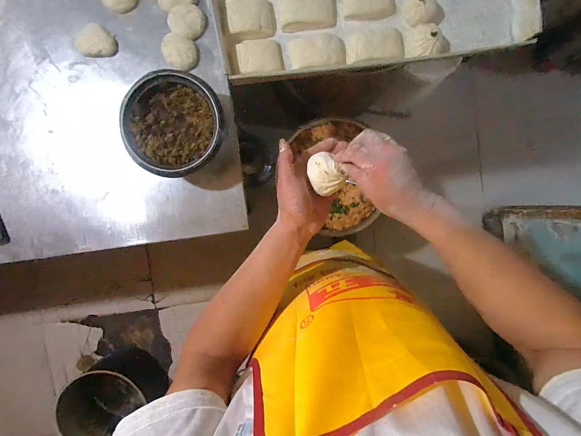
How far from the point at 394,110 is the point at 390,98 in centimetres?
7.1

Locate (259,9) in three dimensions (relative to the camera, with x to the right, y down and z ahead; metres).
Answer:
(-0.062, -0.416, 0.524)

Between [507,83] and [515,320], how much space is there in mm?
2206

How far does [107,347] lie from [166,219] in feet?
4.389

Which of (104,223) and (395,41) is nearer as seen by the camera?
(395,41)

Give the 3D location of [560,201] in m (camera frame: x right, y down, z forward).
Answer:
(1.735, -0.105, 1.693)

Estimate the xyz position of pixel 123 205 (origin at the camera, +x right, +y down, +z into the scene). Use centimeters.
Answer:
(-37.2, -2.9, 58.6)

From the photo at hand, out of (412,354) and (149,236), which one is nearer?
(412,354)

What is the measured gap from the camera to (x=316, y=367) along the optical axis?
0.857ft

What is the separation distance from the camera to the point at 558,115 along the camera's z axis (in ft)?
5.227

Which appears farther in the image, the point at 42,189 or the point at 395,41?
the point at 42,189

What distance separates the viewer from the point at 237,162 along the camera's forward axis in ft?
1.964

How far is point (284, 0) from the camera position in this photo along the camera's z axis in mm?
530

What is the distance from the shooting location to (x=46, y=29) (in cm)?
56.1

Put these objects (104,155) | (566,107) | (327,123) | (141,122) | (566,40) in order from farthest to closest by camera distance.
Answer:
(566,107) > (566,40) > (327,123) > (104,155) > (141,122)

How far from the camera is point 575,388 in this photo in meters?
0.239

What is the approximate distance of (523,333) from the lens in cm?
31.4

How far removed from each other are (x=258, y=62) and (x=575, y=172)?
6.727ft

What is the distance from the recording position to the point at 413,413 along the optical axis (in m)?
0.200

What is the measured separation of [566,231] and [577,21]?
1.109 metres

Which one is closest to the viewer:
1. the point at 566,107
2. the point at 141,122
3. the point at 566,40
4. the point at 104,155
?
the point at 141,122

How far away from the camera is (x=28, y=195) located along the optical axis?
585mm

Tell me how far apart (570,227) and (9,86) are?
1.752 meters
